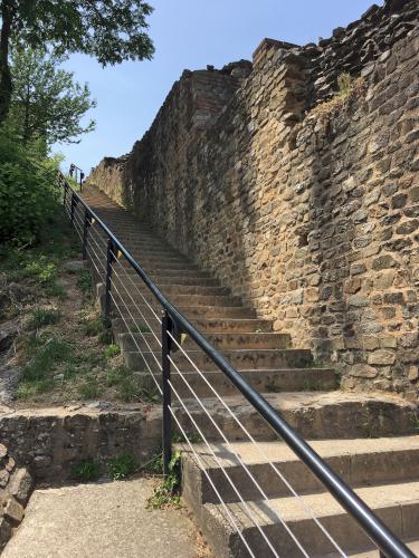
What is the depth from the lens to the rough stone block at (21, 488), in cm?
281.4
